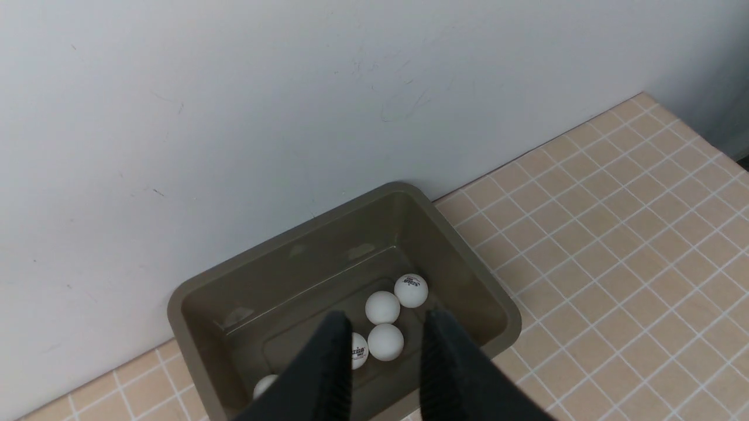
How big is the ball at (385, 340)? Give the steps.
Physical span ≈ 3.9 cm
Edges: (385, 324), (385, 361)
Span in pixels = 361 - 324 = 37 px
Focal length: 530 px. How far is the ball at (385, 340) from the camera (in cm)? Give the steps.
Depth = focal length * physical span / span in pixels = 530 * 3.9 / 37 = 55.9 cm
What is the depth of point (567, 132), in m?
0.79
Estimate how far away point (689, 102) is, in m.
1.01
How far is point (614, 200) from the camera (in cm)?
72.4
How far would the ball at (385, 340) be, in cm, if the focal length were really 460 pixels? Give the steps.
Depth = focal length * physical span / span in pixels = 460 * 3.9 / 37 = 48.5 cm
